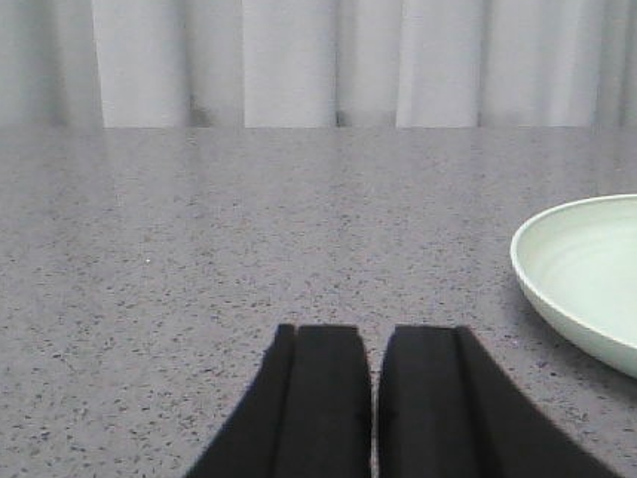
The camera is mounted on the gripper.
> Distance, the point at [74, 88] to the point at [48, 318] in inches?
17.2 inches
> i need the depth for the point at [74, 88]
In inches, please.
29.1 inches
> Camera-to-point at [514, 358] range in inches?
12.0 inches
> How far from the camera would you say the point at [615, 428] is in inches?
10.2 inches
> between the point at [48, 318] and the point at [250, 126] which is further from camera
the point at [250, 126]
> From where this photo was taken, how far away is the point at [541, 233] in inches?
14.9 inches
